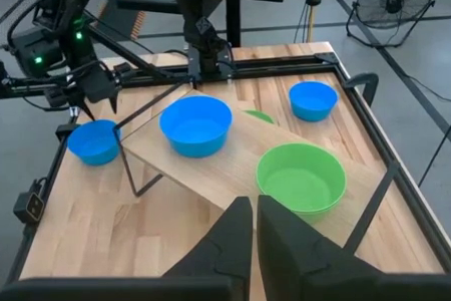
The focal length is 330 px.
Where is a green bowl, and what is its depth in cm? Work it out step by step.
Pixel: (301, 176)
Edges: (266, 154), (339, 199)
Size in the image = sqrt((339 - 266)^2 + (199 - 154)^2) = 86 px
Physical size ≈ 11.6 cm
Depth = focal length * physical size / size in the image = 330 * 11.6 / 86 = 44.5 cm
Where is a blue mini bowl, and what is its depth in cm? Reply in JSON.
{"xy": [93, 146], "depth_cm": 75.1}
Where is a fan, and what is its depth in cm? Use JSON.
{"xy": [394, 2], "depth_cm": 255.8}
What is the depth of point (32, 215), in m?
0.613
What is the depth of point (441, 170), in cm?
177.2
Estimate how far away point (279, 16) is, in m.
3.238
